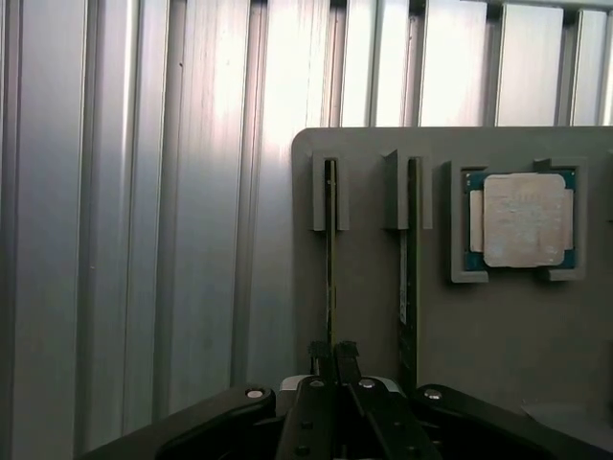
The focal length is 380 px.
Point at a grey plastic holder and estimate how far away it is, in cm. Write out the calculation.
Pixel: (397, 162)
Edges: (408, 152), (408, 227)
Apparent size = 227 - 152 = 75 px
Real size ~ 3.2 cm
Depth = focal length * real size / apparent size = 380 * 3.2 / 75 = 16.2 cm
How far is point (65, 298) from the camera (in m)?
0.19
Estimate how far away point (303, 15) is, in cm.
18.9
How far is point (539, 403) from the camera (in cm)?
19.0
